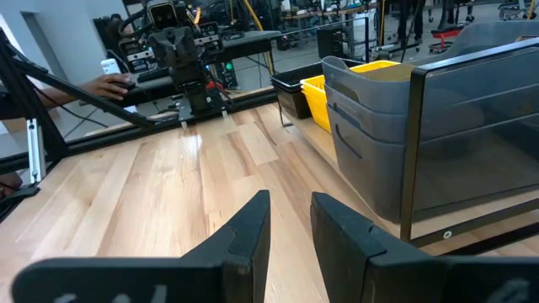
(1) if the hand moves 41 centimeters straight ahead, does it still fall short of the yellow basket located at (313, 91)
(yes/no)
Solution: no
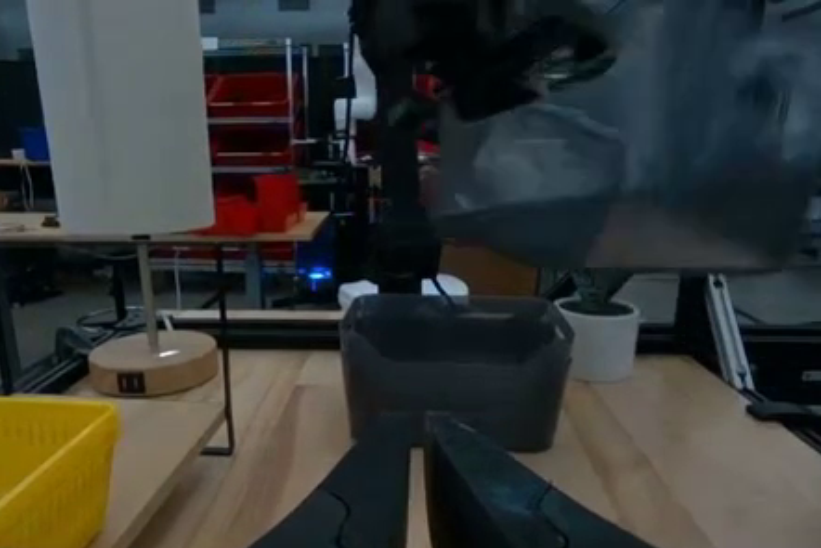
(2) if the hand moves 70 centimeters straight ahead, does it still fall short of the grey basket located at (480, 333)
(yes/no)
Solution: no
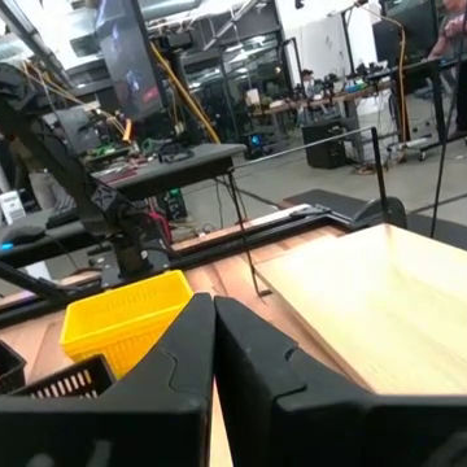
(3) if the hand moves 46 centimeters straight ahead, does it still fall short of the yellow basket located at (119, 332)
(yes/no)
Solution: no
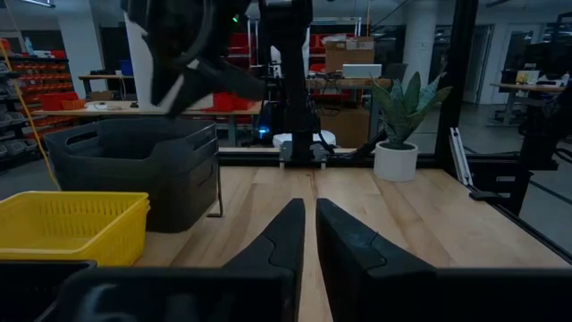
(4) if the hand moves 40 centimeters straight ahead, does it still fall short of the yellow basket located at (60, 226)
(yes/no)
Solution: no
